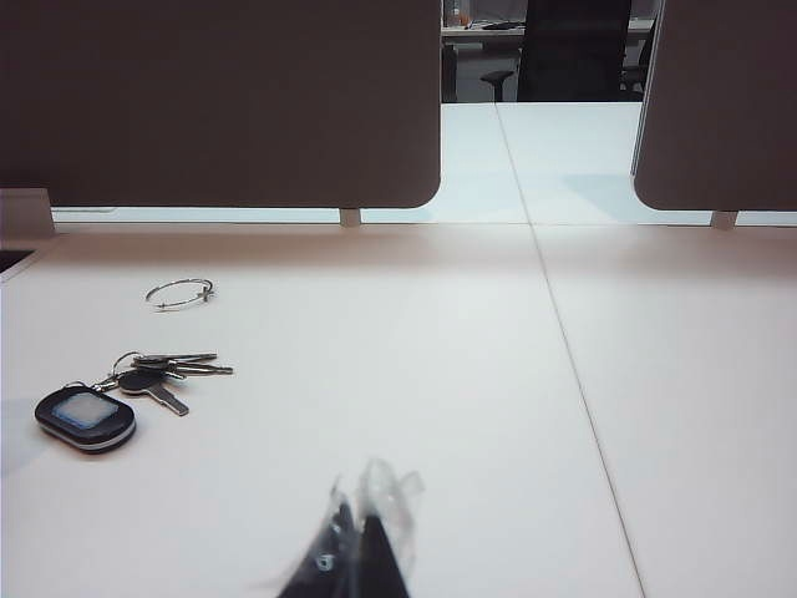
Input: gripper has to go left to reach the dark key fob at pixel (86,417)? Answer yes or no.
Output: Yes.
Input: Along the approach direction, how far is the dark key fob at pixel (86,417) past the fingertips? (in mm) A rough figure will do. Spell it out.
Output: One hundred ninety-five millimetres.
